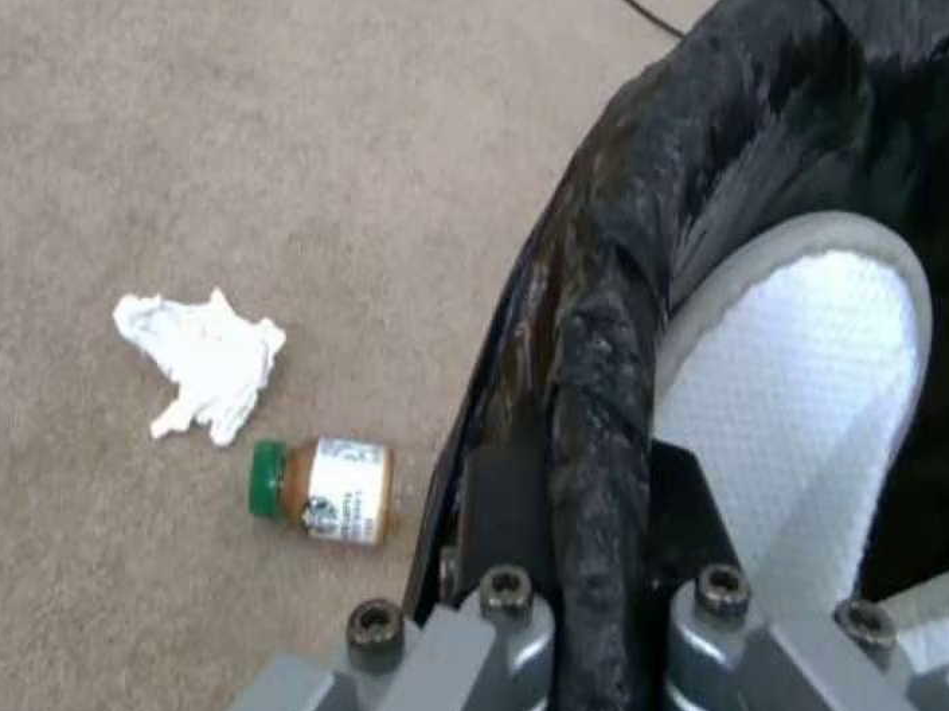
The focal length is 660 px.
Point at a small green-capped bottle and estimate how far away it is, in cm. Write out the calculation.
Position in the image: (325, 488)
Opposite edges: (250, 482), (391, 496)
Apparent span = √((391 - 250)² + (496 - 482)²) = 142 px
True span ≈ 9.1 cm
Distance from the camera = focal length × true span / apparent span = 660 × 9.1 / 142 = 42.3 cm
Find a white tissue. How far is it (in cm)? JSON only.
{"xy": [203, 359], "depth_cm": 47.7}
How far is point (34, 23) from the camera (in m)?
0.637
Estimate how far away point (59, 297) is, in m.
0.498
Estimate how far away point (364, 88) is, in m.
0.721
